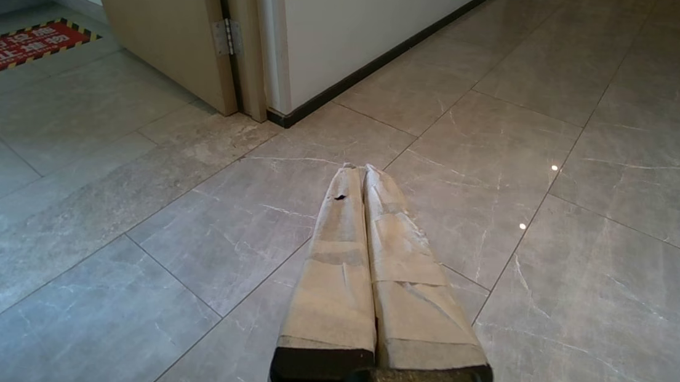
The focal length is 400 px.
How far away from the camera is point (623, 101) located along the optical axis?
152.5 centimetres

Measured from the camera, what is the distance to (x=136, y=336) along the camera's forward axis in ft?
2.523

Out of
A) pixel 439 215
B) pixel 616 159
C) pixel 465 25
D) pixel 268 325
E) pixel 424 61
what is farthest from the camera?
pixel 465 25

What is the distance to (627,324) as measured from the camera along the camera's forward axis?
0.836m

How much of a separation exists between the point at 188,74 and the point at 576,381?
4.639 ft

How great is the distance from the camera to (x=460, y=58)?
5.765 feet

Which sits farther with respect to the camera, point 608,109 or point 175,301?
point 608,109

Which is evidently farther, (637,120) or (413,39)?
(413,39)

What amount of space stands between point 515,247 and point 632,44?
1.567m

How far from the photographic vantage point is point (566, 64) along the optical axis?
68.61 inches

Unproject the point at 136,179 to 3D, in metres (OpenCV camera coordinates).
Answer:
(-0.582, -0.032, 1.113)

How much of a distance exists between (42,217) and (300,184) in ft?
2.218

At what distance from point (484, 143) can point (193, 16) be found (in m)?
0.977

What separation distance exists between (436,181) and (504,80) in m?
0.722

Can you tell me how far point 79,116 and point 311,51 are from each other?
0.845 m

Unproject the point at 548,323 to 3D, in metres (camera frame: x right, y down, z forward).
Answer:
(0.426, 0.272, 0.831)

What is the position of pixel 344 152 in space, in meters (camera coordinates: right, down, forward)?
(0.011, -0.117, 1.236)

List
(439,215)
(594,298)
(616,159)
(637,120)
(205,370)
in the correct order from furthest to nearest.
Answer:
(637,120), (616,159), (439,215), (594,298), (205,370)

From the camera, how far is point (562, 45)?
1897 millimetres

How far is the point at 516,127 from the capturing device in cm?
137.4

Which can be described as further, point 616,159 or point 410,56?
point 410,56

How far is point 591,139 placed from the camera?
1333 millimetres

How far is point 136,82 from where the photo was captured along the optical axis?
1.541 meters
